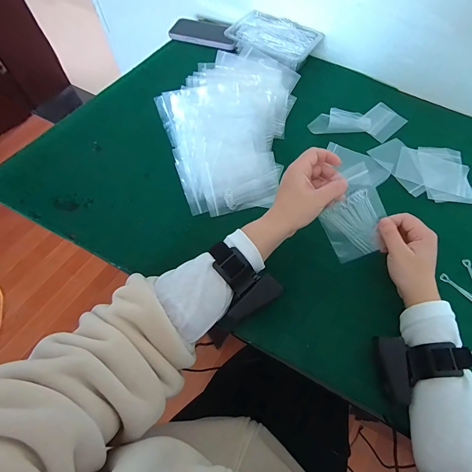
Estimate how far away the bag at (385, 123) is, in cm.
57.9
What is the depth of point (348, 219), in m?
0.39
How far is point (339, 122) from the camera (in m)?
0.55
